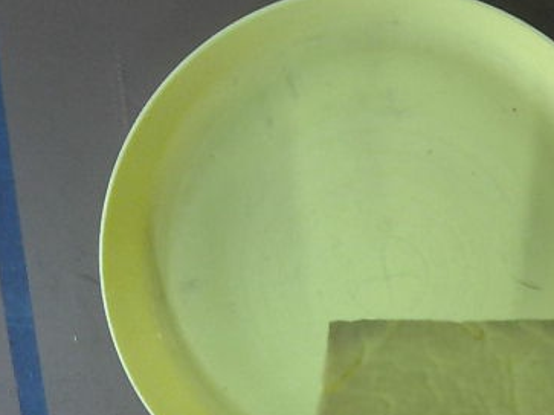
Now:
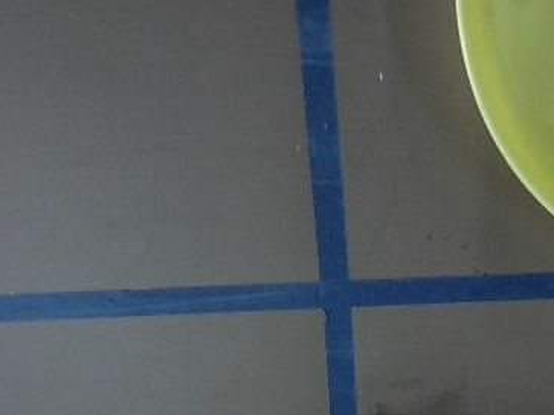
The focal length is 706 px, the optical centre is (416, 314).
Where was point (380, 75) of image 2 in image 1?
[75, 338]
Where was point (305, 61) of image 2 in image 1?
[10, 324]
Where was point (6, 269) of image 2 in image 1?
out of view
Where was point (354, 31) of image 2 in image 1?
[50, 303]
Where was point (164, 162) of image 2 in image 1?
out of view
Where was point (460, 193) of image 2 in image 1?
out of view
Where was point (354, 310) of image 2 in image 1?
out of view
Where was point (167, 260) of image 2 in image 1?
out of view
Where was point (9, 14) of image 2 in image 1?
out of view
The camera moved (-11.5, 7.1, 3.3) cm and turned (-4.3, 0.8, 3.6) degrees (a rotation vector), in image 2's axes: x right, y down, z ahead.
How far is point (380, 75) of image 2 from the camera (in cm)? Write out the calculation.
Same point in image 1: (75, 338)
Lens distortion: small
Without the rotation = (75, 338) rotated by (4.3, -0.8, -3.6) degrees = (64, 307)
Parallax in x = 64 - 380 = -316 px
Pixels from centre = 64 - 416 = -352 px
Depth = (focal length * move right - pixels from centre * move ahead) / parallax = (706 * (-11.5) - (-352) * 3.3) / (-316) = (-8119 - (-1161.6)) / (-316) = -6957.4 / (-316) = 22.0 cm
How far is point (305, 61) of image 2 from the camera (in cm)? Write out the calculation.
Same point in image 1: (10, 324)
Lens distortion: small
Without the rotation = (10, 324) rotated by (4.3, -0.8, -3.6) degrees = (-4, 297)
Parallax in x = -4 - 305 = -309 px
Pixels from centre = -4 - 416 = -420 px
Depth = (focal length * move right - pixels from centre * move ahead) / parallax = (706 * (-11.5) - (-420) * 3.3) / (-309) = (-8119 - (-1386)) / (-309) = -6733 / (-309) = 21.8 cm
